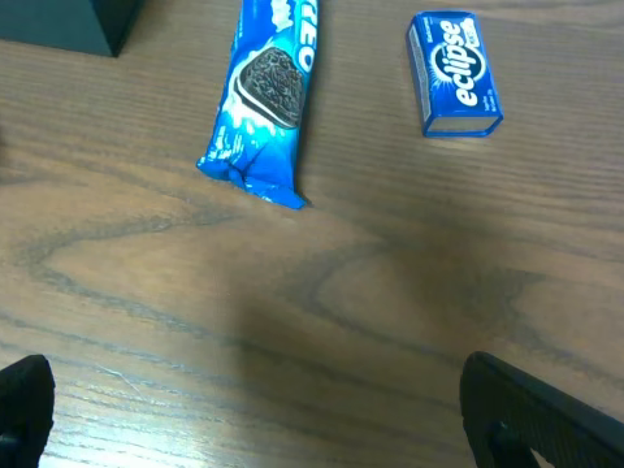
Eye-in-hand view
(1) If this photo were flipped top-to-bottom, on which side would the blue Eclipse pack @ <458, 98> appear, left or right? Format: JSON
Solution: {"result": "right"}
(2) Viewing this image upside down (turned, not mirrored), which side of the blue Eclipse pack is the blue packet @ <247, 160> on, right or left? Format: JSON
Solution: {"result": "right"}
